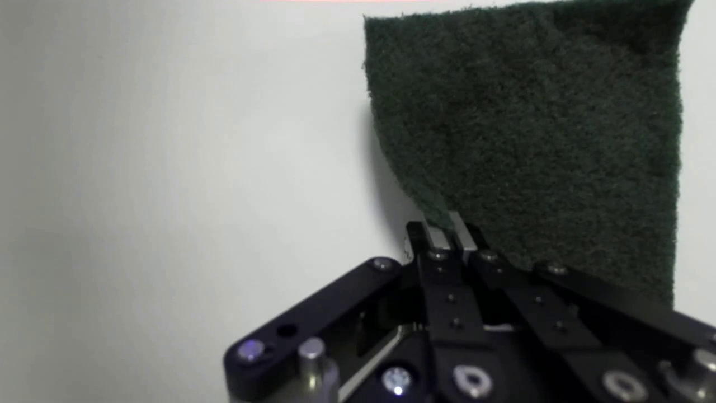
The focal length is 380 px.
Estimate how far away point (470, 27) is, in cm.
15.6
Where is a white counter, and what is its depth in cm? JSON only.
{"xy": [196, 167], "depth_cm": 18.9}
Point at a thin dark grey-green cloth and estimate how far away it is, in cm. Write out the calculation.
Position in the image: (536, 122)
Edge pixels: (376, 132), (679, 152)
Apparent size = √((679 − 376)² + (152 − 132)²) = 304 px
Actual size ≈ 12.1 cm
Distance = focal length × actual size / apparent size = 380 × 12.1 / 304 = 15.1 cm
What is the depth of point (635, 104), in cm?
15.5
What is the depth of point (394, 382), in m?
0.077
